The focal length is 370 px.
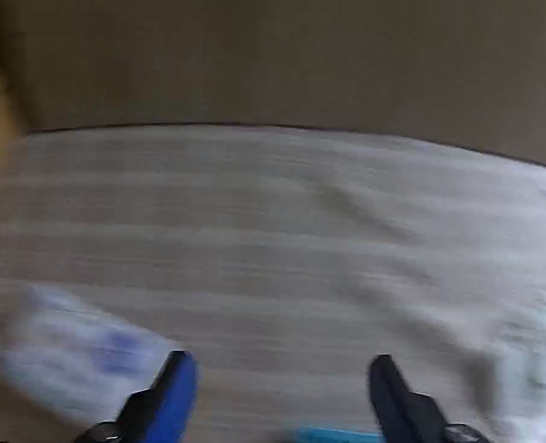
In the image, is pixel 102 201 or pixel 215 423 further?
pixel 102 201

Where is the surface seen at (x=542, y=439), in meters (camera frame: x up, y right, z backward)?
(-0.141, 0.183, -0.171)

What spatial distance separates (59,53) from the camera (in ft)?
0.787

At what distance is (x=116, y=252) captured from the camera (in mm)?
236

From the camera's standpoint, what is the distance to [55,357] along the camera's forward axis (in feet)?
0.581

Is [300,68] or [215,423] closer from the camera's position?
[215,423]

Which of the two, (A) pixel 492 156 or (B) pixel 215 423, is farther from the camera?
(A) pixel 492 156

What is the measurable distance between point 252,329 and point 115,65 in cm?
22.1

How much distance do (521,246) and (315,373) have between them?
0.210 m

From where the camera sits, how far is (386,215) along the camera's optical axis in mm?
272

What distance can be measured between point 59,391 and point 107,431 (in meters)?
0.138

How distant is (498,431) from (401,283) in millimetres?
123

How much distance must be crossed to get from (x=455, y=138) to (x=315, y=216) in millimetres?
155

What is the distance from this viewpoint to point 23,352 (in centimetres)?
17.8

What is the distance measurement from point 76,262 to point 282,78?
0.654 ft

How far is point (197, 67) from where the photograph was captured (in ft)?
0.867

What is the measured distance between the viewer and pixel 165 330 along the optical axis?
210 mm

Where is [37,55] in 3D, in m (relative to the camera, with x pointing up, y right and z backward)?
(0.139, -0.189, -0.238)

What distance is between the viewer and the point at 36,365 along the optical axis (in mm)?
175

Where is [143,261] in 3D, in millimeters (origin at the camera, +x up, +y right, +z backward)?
(-25, -85, -234)

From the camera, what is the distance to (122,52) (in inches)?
9.76
